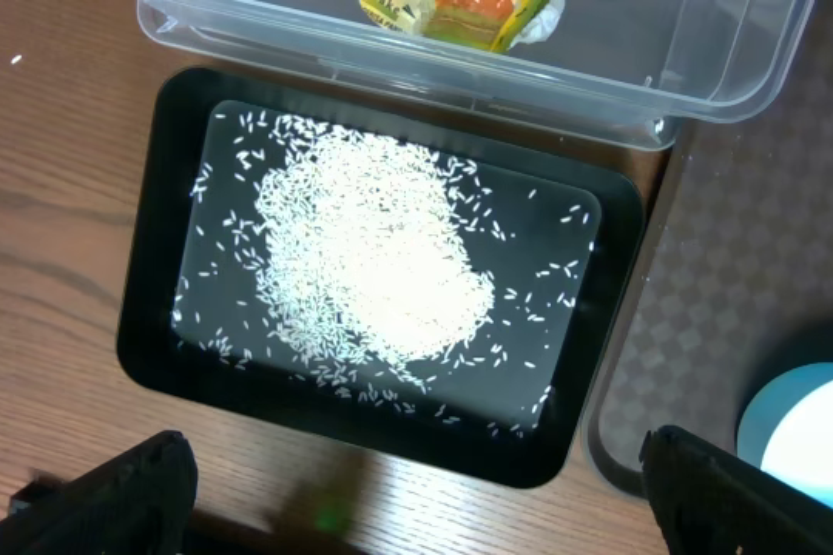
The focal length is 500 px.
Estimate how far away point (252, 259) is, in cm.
31.6
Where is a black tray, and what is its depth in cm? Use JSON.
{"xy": [519, 460], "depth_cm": 31.2}
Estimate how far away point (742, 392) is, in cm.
31.1
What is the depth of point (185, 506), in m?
0.09
